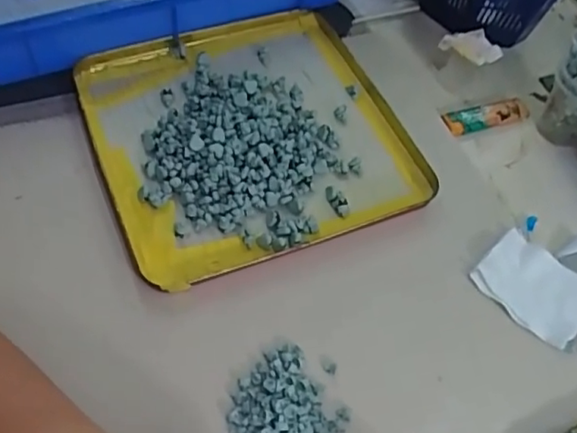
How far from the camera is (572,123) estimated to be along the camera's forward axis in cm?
52.2

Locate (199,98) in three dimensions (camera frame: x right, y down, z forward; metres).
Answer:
(-0.077, -0.100, 0.506)

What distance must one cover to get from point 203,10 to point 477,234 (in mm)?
310

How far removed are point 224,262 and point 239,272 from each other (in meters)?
0.015

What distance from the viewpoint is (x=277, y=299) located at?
41.0cm

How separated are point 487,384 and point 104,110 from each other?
0.374 m

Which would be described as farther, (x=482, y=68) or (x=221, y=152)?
(x=482, y=68)

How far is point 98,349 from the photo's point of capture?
1.292ft

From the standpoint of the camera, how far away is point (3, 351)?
1.069ft

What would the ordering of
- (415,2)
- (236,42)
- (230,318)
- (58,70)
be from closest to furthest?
(230,318) → (58,70) → (236,42) → (415,2)

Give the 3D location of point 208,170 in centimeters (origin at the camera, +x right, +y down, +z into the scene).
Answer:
(-6.2, -3.5, 45.3)

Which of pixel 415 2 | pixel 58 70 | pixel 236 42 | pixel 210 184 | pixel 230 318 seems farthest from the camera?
pixel 415 2

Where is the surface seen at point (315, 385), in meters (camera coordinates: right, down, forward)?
(0.017, 0.109, 0.380)

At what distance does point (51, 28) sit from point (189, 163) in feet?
0.512

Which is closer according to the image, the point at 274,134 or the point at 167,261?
the point at 167,261

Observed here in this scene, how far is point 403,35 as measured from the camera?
62.4 centimetres

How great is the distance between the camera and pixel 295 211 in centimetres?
44.8

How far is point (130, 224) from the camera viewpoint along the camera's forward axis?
0.430m

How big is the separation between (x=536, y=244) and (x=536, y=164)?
9.5 centimetres

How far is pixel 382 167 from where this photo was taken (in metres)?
0.488

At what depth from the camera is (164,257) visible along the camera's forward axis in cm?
41.4

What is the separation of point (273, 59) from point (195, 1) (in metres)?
0.085
